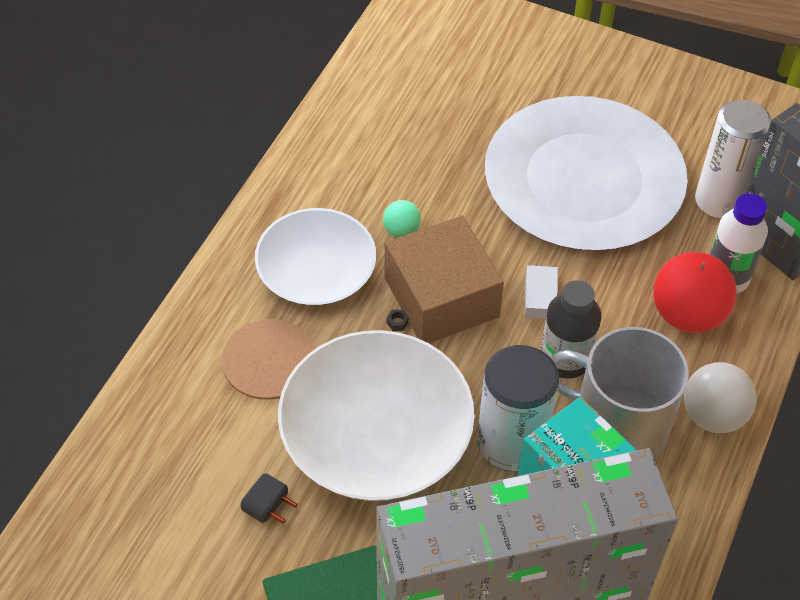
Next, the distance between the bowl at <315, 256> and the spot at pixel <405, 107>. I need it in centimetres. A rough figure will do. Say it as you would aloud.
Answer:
twenty-three centimetres
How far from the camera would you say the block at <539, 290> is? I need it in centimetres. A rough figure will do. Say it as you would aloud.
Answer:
one hundred forty centimetres
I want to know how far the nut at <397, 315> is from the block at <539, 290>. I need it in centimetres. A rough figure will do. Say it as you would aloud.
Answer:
fifteen centimetres
